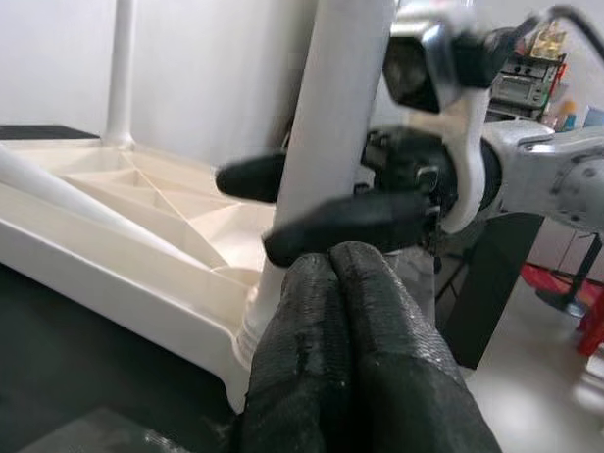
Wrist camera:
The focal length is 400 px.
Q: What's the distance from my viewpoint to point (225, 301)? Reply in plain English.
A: I'd say 24.2 cm.
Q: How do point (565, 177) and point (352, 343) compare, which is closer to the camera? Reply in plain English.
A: Looks like point (352, 343).
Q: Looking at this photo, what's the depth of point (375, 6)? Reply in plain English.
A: It's roughly 17.1 cm from the lens.
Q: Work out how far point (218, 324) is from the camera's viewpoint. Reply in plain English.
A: Point (218, 324) sits about 24.2 cm away.
